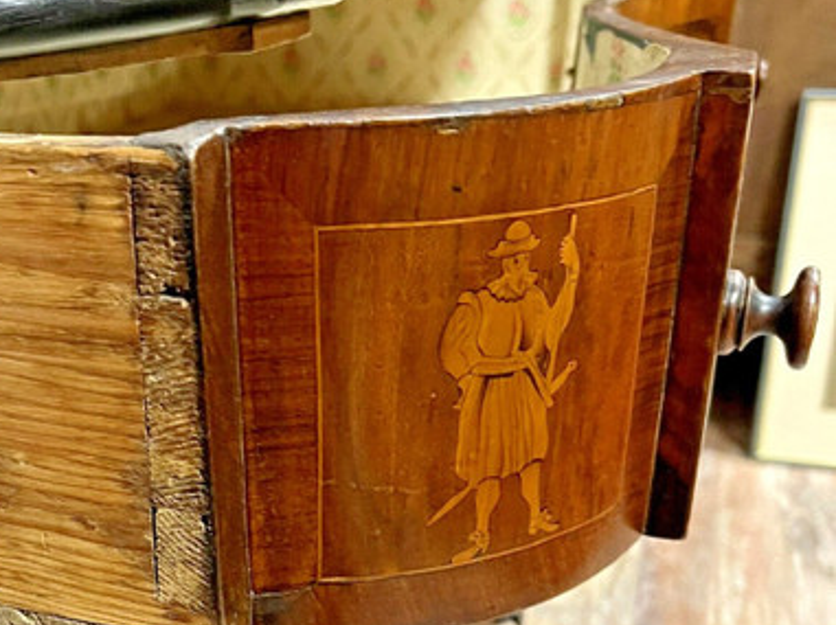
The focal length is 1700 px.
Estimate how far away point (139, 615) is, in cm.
48.2
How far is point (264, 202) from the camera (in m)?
0.46
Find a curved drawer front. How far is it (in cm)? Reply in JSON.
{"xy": [455, 354], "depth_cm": 49.0}
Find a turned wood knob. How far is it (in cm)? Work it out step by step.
Pixel: (771, 314)
Opposite edges: (722, 316), (819, 312)
Size in pixels = √((819 − 722)² + (316 − 312)²) = 97 px
Physical size ≈ 3.2 cm
Distance = focal length × physical size ÷ size in pixels = 1700 × 3.2 ÷ 97 = 56.1 cm
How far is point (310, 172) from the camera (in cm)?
46.1
